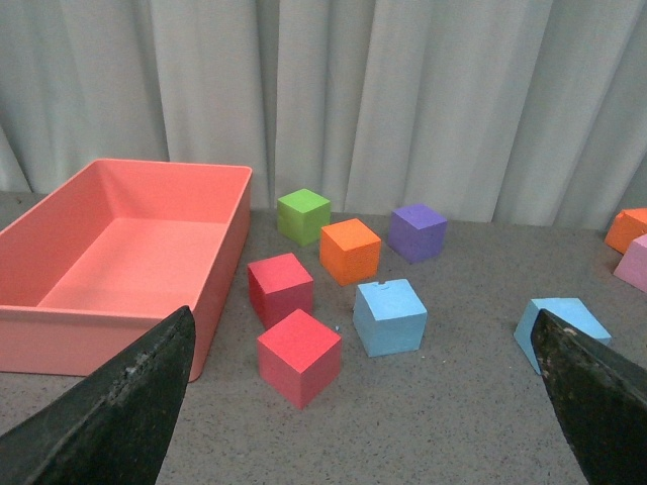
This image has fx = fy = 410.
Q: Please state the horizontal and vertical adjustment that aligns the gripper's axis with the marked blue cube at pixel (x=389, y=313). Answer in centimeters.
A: It's 6.0 centimeters to the right and 20.4 centimeters down.
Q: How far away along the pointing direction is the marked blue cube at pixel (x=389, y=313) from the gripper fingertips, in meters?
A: Around 0.253 meters forward.
